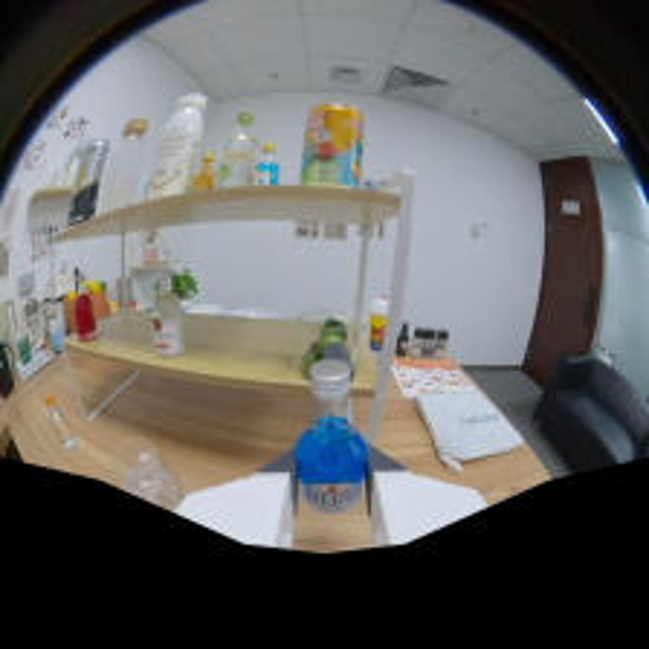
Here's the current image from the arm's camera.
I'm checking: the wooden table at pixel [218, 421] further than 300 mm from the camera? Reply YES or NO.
YES
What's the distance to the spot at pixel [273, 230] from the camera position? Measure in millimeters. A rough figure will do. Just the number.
1914
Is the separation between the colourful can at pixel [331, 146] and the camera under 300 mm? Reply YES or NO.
YES
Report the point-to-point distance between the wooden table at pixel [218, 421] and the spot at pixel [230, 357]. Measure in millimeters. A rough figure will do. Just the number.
186
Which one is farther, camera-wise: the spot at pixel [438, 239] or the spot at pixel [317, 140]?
spot at pixel [438, 239]
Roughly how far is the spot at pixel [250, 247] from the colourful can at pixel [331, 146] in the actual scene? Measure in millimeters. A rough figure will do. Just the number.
1953
